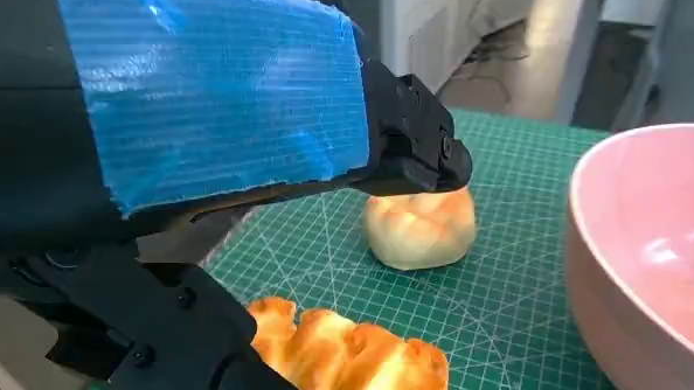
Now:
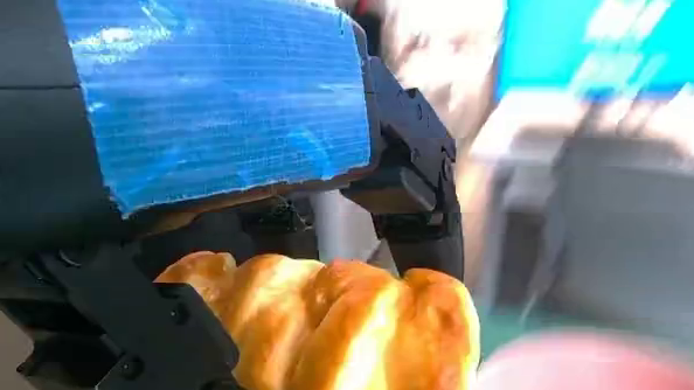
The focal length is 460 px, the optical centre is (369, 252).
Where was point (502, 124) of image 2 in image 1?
out of view
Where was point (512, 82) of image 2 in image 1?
out of view
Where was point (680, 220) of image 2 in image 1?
out of view
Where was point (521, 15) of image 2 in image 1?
out of view
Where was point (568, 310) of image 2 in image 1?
hidden
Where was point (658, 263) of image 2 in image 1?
out of view
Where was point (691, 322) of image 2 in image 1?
out of view
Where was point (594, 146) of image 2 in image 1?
out of view
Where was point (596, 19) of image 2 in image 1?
out of view
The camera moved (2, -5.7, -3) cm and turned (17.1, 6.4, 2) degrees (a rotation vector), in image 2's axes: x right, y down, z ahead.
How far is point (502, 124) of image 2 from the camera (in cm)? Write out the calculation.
Match in image 1: out of view, so can't triangulate
Estimated depth ≈ 122.9 cm
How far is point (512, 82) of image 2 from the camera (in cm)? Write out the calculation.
Match in image 1: out of view, so can't triangulate
Estimated depth ≈ 113.1 cm
